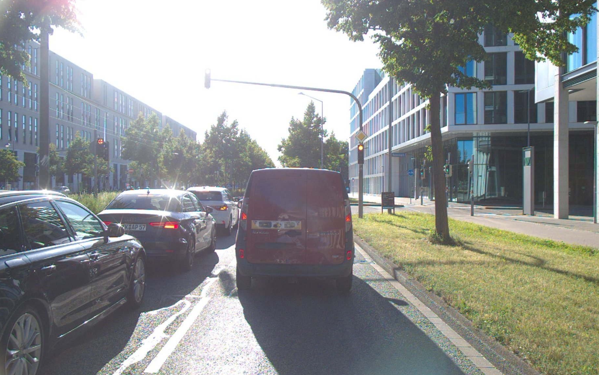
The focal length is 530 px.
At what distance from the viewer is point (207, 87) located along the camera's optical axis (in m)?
23.2

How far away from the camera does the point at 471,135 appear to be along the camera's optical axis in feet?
175

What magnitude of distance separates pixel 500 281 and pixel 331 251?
8.79 feet

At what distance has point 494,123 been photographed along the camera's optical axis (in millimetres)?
48482

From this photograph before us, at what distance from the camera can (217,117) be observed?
69.3 m

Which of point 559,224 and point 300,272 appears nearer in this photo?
point 300,272

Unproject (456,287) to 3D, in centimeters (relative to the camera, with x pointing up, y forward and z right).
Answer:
(-133, 740, 220)

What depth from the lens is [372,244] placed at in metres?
13.3

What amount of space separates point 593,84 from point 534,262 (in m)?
21.5

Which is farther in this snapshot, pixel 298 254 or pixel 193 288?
pixel 193 288

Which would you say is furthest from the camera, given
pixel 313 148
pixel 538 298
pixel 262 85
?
pixel 313 148

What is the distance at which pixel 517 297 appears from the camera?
272 inches

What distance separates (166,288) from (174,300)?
0.80m

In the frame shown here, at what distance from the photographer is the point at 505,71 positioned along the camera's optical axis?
48533 mm

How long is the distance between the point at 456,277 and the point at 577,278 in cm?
203

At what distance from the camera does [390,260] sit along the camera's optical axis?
10464mm

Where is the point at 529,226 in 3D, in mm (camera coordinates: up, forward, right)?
(-1623, 22925, 10017)

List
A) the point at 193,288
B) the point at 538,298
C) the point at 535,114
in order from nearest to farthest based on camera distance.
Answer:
the point at 538,298, the point at 193,288, the point at 535,114

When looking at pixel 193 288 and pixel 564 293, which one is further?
pixel 193 288

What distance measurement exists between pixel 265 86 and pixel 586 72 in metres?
16.2

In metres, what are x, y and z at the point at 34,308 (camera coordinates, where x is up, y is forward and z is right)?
(-0.84, 3.87, -1.92)

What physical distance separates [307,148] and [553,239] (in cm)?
5093

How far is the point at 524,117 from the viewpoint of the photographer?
48.2 meters
